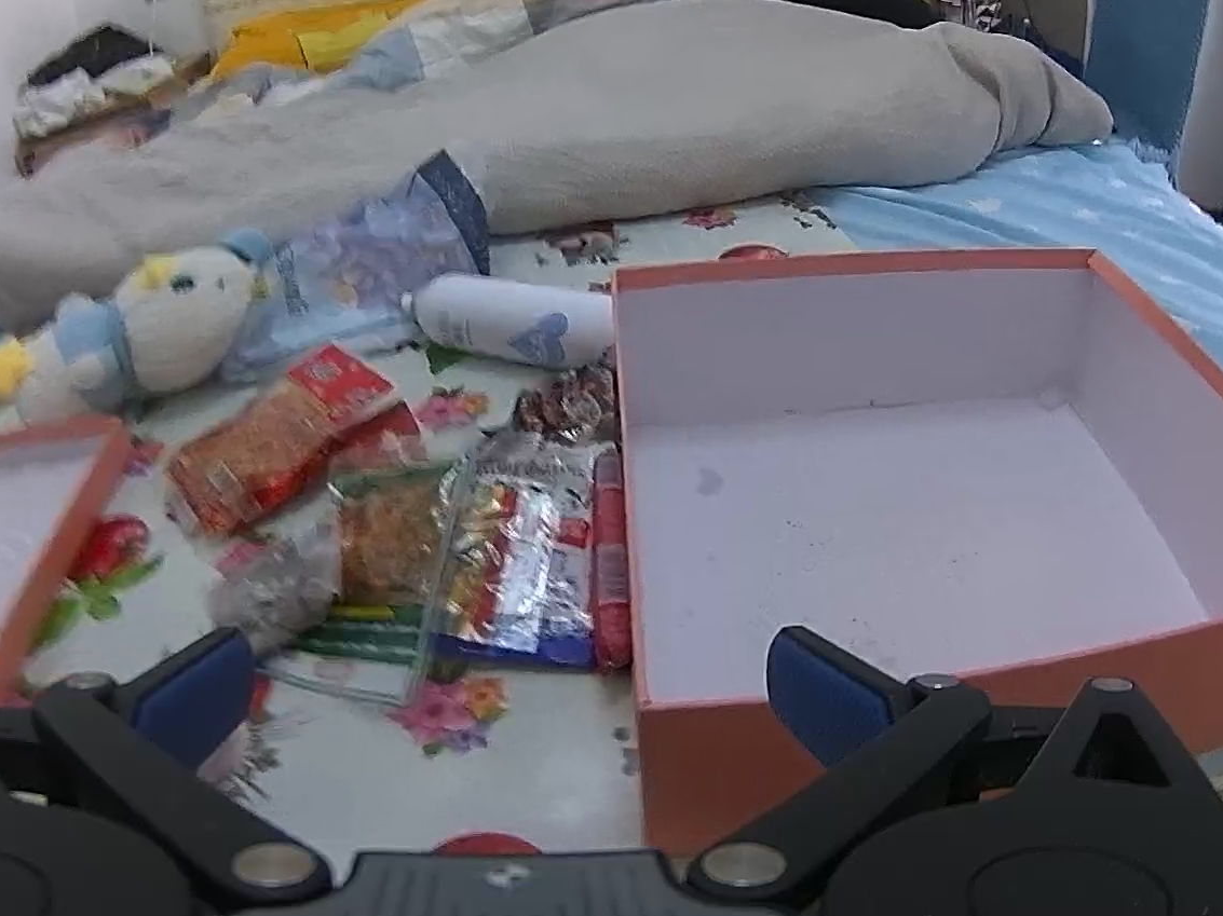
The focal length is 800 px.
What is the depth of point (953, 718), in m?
0.076
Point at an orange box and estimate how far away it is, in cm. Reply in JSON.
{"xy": [987, 469], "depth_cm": 44.7}
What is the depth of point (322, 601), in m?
0.409
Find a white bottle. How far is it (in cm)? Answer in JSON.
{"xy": [555, 328], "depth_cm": 56.3}
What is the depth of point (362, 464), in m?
0.508
